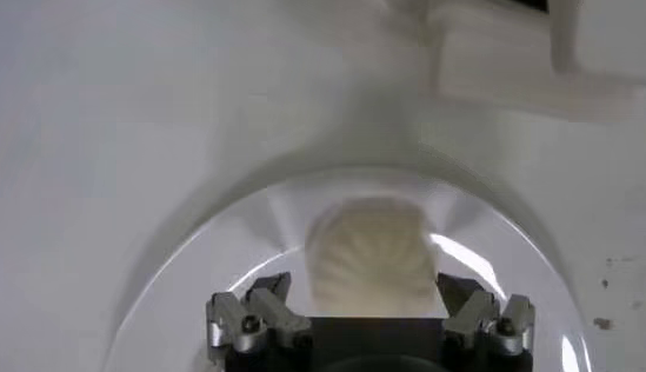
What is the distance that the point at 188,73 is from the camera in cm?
24.9

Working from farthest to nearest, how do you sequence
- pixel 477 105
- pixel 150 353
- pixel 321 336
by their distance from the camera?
pixel 477 105, pixel 150 353, pixel 321 336

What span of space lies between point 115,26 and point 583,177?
32.9cm

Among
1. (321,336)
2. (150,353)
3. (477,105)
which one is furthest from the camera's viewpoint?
(477,105)

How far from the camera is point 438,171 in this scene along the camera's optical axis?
0.840 feet

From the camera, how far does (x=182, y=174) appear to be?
0.813 ft

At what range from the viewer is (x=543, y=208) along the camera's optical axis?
0.856 feet

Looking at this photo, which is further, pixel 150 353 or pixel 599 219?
pixel 599 219

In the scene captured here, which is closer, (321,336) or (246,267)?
(321,336)

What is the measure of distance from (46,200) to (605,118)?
0.38 metres

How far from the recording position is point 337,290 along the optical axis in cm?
24.3

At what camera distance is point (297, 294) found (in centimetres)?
24.2

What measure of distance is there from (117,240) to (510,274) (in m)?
0.25

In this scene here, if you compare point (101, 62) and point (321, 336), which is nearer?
point (321, 336)

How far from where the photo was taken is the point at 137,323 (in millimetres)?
224

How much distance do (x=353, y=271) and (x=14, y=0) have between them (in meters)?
0.26

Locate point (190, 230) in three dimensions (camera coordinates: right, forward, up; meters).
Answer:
(-0.083, 0.247, -0.028)

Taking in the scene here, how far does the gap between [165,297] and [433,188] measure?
0.17m

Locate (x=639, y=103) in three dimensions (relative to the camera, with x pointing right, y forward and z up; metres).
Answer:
(0.233, 0.268, 0.061)

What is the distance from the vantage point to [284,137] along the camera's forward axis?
251 millimetres

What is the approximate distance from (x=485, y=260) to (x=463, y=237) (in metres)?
0.02

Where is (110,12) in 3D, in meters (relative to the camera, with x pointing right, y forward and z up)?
(-0.132, 0.247, 0.108)

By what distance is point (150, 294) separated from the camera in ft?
0.72
